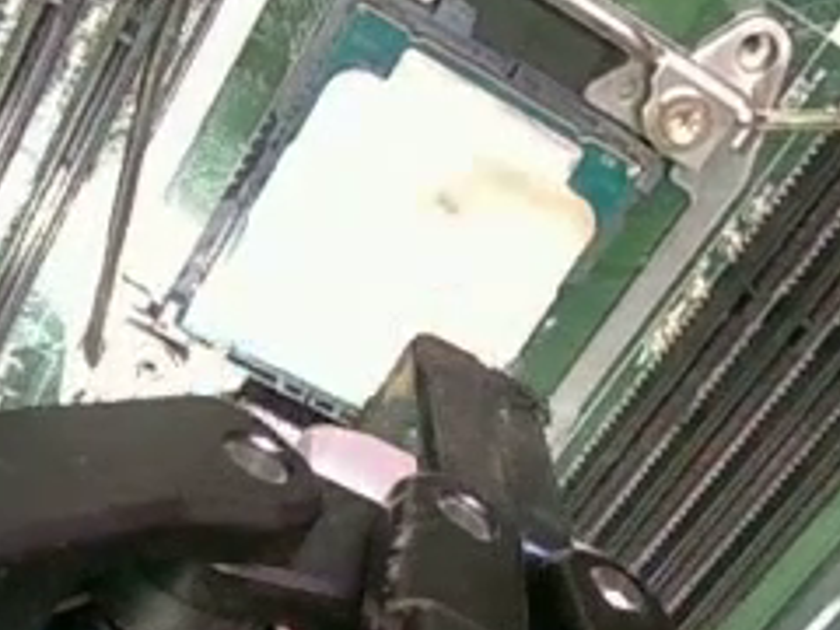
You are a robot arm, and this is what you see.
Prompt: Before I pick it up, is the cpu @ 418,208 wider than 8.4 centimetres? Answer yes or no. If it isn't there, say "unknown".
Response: no

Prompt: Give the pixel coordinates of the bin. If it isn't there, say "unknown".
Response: unknown

